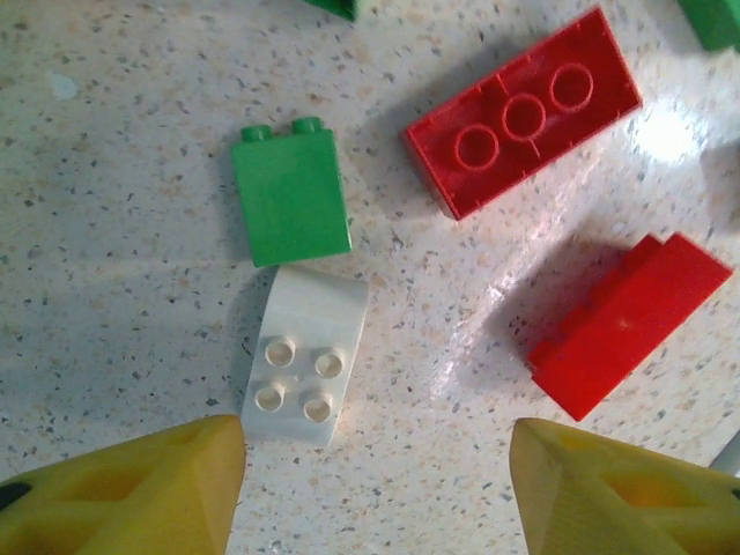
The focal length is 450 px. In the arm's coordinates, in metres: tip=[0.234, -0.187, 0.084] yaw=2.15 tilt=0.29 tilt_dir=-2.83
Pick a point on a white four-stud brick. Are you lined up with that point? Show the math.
White four-stud brick: pixel (303, 359)
Going straight down, the gripper lands at: (363, 351)
Error right in the picture ≈ -0.020 m
Error up in the picture ≈ -0.003 m
Picture right, in the arm's axes = (cos(yaw), sin(yaw)) = (cos(2.15), sin(2.15)) = (-0.547, 0.837)
Picture up, in the arm's axes = (-sin(yaw), cos(yaw)) = (-0.837, -0.547)
Move = error right × picture right + error up × picture up = -0.020 × (-0.547, 0.837) + (-0.003) × (-0.837, -0.547) = (0.013, -0.015) m
New position = tip + move = (0.234, -0.187) + (0.013, -0.015) = (0.247, -0.202) m
Length of the move = √(0.013² + (-0.015)²) = 0.01985 m
Lined up (within 0.02 m)? 0.01985 < 0.02, so yes
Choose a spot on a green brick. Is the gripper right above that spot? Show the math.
Green brick: pixel (290, 195)
Going straight down, the gripper lands at: (363, 351)
Error right in the picture ≈ -0.022 m
Error up in the picture ≈ 0.049 m
Picture right, in the arm's axes = (cos(yaw), sin(yaw)) = (cos(2.15), sin(2.15)) = (-0.547, 0.837)
Picture up, in the arm's axes = (-sin(yaw), cos(yaw)) = (-0.837, -0.547)
Move = error right × picture right + error up × picture up = -0.022 × (-0.547, 0.837) + 0.049 × (-0.837, -0.547) = (-0.029, -0.045) m
New position = tip + move = (0.234, -0.187) + (-0.029, -0.045) = (0.205, -0.232) m
Length of the move = √((-0.029)² + (-0.045)²) = 0.054 m
Lined up (within 0.02 m)? 0.054 ≥ 0.02, so no
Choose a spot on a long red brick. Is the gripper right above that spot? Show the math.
Long red brick: pixel (523, 111)
Going straight down, the gripper lands at: (363, 351)
Error right in the picture ≈ 0.047 m
Error up in the picture ≈ 0.073 m
Picture right, in the arm's axes = (cos(yaw), sin(yaw)) = (cos(2.15), sin(2.15)) = (-0.547, 0.837)
Picture up, in the arm's axes = (-sin(yaw), cos(yaw)) = (-0.837, -0.547)
Move = error right × picture right + error up × picture up = 0.047 × (-0.547, 0.837) + 0.073 × (-0.837, -0.547) = (-0.087, -0.001) m
New position = tip + move = (0.234, -0.187) + (-0.087, -0.001) = (0.147, -0.188) m
Length of the move = √((-0.087)² + (-0.001)²) = 0.087 m
Lined up (within 0.02 m)? 0.087 ≥ 0.02, so no
